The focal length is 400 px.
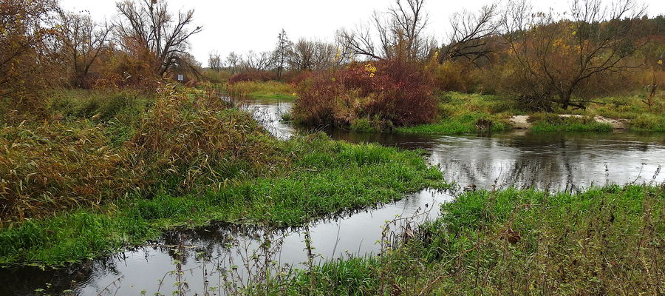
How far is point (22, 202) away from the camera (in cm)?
510

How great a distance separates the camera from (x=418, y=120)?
17.3m

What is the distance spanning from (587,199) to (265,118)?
11426 mm

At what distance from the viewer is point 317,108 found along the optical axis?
17.1 meters

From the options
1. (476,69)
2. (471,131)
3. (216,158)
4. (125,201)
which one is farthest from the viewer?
(476,69)

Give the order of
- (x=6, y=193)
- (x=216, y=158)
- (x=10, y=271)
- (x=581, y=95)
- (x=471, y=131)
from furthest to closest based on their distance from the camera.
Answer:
(x=581, y=95) > (x=471, y=131) > (x=216, y=158) > (x=6, y=193) > (x=10, y=271)

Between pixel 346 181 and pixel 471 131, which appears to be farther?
pixel 471 131

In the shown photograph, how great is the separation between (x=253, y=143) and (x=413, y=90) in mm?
10355

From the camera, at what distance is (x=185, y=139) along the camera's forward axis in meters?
7.16

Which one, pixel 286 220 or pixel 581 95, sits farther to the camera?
pixel 581 95

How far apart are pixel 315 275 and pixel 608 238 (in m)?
2.91

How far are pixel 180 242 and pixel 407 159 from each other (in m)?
5.95

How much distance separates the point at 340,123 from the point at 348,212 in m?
10.5

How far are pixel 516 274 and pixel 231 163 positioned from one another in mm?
5446

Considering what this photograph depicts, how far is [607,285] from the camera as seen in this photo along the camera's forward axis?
3002 millimetres

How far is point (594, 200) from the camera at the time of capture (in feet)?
19.3

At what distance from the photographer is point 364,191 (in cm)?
714

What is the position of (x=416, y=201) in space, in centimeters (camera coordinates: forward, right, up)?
(704, 146, -93)

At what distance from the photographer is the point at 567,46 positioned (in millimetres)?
20562

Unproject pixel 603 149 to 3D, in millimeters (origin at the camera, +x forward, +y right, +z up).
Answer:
(12633, 8478, -35)

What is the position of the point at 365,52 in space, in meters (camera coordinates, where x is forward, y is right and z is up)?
(30.12, 2.45, 7.09)

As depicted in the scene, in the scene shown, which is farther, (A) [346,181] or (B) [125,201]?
(A) [346,181]

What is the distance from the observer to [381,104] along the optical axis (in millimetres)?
16844
